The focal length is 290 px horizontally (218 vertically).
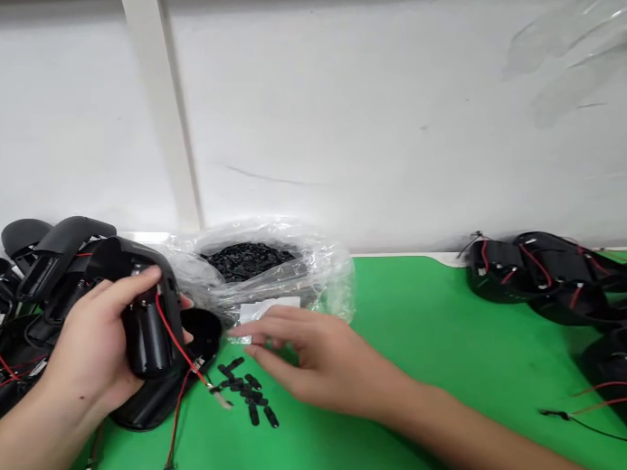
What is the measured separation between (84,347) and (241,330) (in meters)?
0.125

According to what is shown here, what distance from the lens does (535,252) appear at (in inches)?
18.08

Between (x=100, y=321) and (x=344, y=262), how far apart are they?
271 mm

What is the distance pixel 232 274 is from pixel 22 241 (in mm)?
242

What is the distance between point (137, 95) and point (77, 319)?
0.243 metres

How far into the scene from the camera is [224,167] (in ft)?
1.056

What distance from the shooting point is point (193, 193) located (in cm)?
31.9

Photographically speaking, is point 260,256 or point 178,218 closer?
point 178,218

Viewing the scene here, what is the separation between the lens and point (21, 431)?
10.1cm

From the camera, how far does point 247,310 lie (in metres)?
0.283

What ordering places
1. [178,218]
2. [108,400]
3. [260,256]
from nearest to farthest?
1. [108,400]
2. [178,218]
3. [260,256]

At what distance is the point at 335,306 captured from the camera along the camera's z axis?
0.328m

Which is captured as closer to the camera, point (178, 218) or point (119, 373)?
point (119, 373)

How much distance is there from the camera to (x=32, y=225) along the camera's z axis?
0.258 metres

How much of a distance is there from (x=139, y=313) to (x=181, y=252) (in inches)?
5.37

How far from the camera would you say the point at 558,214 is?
1.754 ft

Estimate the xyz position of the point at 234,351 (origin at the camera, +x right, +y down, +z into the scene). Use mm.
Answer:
(-75, 155, 263)

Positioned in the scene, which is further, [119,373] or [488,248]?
[488,248]

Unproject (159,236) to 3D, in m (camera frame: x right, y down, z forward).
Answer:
(-0.191, -0.002, 0.331)

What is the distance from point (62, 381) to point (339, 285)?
282mm

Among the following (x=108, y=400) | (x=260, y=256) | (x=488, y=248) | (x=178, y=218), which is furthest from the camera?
(x=488, y=248)

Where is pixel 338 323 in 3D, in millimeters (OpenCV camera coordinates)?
(20, 91, 226)

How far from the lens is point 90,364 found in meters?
0.127
